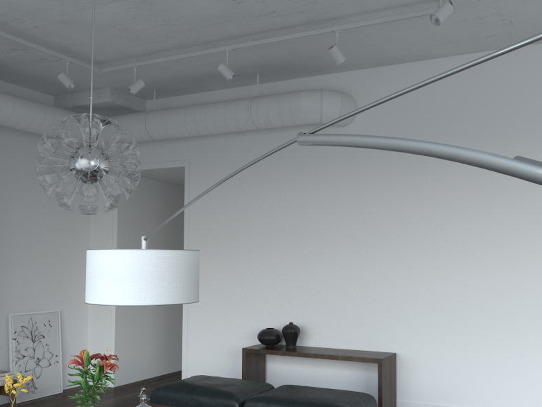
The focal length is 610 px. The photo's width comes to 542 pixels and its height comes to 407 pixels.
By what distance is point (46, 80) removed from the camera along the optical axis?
634 centimetres

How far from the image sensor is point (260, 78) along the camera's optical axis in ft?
20.1

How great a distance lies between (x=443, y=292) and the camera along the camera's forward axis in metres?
5.23

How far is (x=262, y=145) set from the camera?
20.5 ft

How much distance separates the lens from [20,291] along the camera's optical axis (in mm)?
6430

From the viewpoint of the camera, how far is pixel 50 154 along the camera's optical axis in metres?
3.20

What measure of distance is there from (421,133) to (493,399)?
235 centimetres

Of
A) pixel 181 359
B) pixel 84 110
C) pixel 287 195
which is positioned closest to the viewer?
pixel 287 195

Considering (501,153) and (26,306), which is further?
(26,306)

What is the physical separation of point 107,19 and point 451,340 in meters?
3.78

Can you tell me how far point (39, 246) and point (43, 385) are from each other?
1460 mm

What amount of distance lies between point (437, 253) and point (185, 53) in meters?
2.80

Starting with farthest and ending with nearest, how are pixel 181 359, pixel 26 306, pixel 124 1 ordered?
pixel 181 359
pixel 26 306
pixel 124 1

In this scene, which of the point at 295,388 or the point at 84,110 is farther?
the point at 84,110

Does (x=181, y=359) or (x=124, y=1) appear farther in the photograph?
(x=181, y=359)

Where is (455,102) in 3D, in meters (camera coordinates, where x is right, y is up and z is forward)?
(1.61, 0.88, 5.32)

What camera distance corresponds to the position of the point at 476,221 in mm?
5139

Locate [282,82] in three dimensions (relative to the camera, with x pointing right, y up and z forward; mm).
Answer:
(117, 1206, 6195)

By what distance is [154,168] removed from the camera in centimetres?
691

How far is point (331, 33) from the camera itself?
4898mm

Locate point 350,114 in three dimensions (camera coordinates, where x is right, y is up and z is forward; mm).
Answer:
(158, 177, 1224)

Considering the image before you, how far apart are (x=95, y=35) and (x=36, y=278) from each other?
2.86m

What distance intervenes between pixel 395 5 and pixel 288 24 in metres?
0.84
